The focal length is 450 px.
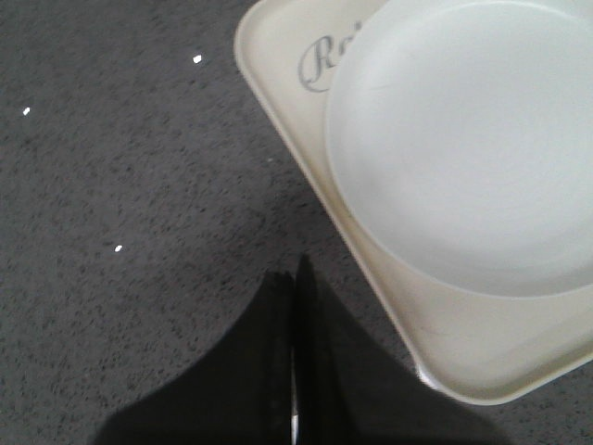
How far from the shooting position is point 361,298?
264 millimetres

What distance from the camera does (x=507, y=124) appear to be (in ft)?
0.864

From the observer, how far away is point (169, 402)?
60mm

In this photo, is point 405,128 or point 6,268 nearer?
point 405,128

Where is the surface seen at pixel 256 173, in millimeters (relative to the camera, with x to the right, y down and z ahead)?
(-26, -18, 289)

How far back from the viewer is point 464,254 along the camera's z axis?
251mm

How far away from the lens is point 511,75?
10.54 inches

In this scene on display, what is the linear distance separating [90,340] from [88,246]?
0.060 metres

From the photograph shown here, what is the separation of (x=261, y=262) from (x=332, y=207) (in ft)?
0.183

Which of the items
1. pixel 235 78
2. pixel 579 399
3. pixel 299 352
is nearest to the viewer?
pixel 299 352

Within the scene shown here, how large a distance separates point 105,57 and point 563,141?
0.300m

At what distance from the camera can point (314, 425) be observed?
0.074 metres

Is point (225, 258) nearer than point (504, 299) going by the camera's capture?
No

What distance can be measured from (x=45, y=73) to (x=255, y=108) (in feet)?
0.526

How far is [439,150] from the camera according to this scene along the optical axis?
268mm

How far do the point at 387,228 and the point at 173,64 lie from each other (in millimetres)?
182

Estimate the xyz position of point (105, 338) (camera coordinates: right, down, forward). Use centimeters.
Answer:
(-12.1, 8.6, 28.8)

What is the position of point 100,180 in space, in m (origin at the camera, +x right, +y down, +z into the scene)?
(-0.132, -0.015, 0.307)

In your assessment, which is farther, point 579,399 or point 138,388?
point 138,388

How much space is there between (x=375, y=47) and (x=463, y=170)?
91 millimetres

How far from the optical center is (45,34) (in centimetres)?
33.6

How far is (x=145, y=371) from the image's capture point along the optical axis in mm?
280

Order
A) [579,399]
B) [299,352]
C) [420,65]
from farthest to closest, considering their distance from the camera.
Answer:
[420,65] > [579,399] > [299,352]
